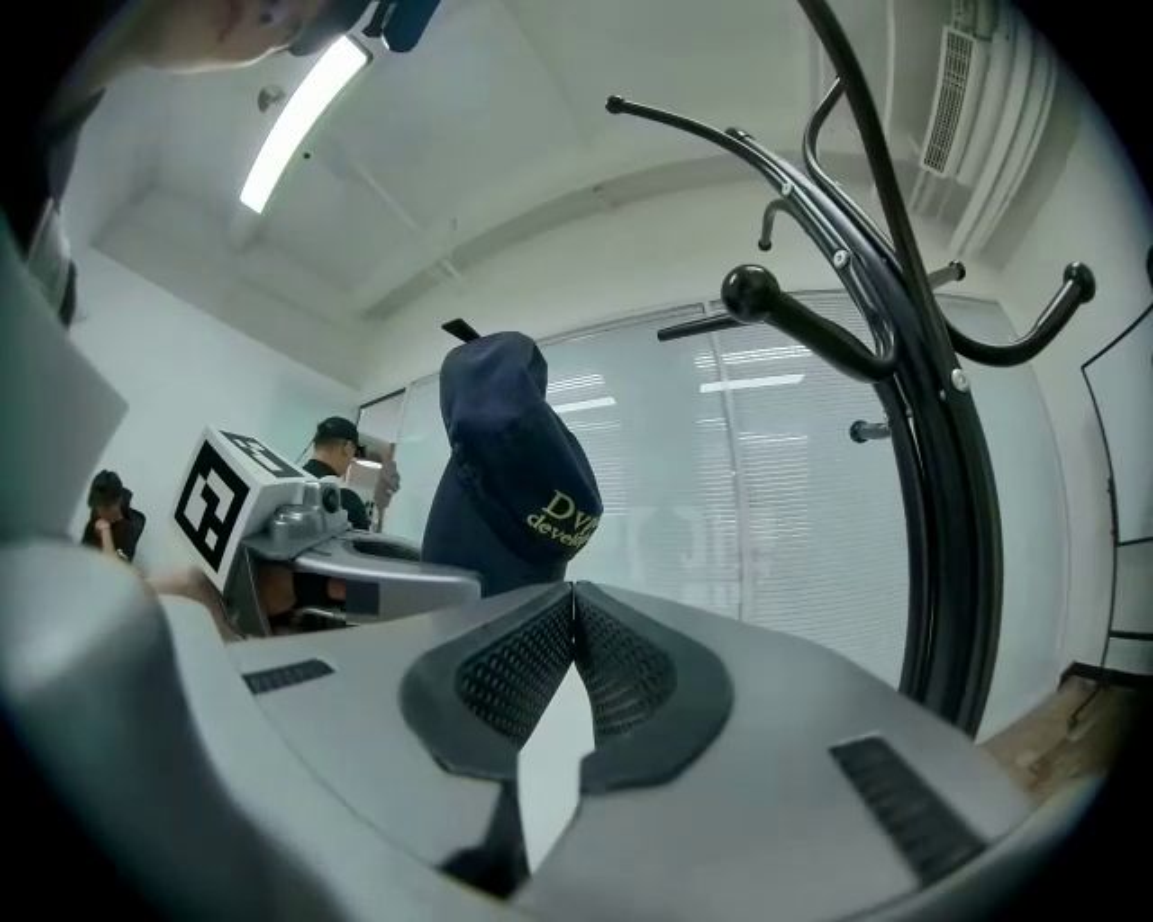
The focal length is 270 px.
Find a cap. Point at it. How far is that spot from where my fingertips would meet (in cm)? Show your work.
Where the fingertips would meet: at (561, 584), depth ~ 10.7 cm
Cap: at (517, 506), depth ~ 14.8 cm
Forward = object depth - fingertip depth = 14.8 - 10.7 = 4.1 cm
Right of the fingertips ~ -2.6 cm
Down from the fingertips ~ -2.5 cm
Straight-line distance = sqrt(forward**2 + right**2 + down**2) = sqrt(4.1**2 + (-2.6)**2 + (-2.5)**2) = 5.5 cm
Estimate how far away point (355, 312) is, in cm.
215.6
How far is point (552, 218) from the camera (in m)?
1.687
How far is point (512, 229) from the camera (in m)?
1.733
